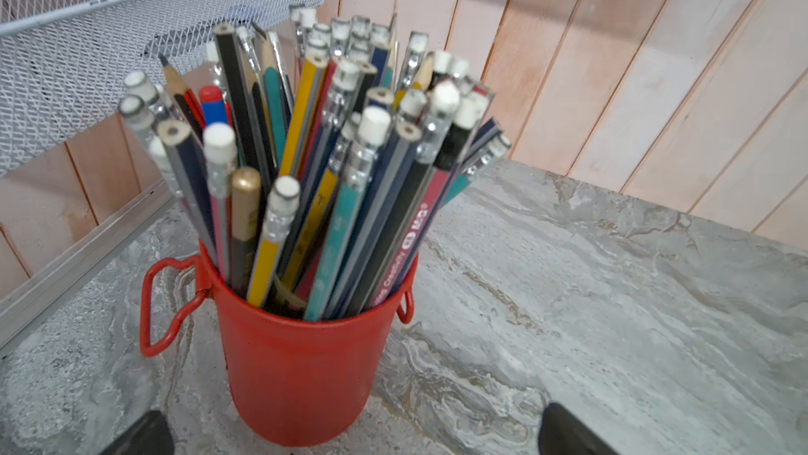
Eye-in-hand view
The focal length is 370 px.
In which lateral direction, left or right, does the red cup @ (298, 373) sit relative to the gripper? left
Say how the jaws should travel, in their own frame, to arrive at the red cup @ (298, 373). 0.023 m to the left; 0.037 m down; 0.047 m forward
